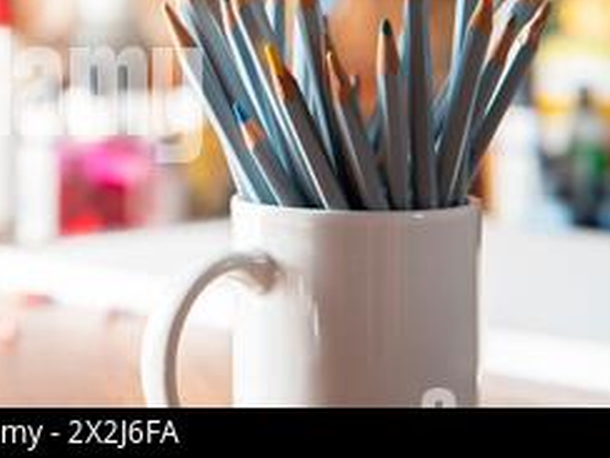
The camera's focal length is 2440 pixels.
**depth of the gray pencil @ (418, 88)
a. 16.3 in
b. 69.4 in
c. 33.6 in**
c.

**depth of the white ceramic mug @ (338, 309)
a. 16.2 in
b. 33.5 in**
b.

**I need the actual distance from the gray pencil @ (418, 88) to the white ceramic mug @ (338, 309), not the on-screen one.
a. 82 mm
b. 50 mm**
a.

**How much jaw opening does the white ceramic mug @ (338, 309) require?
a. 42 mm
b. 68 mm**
b.

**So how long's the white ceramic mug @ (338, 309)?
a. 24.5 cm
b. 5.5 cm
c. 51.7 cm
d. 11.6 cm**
d.

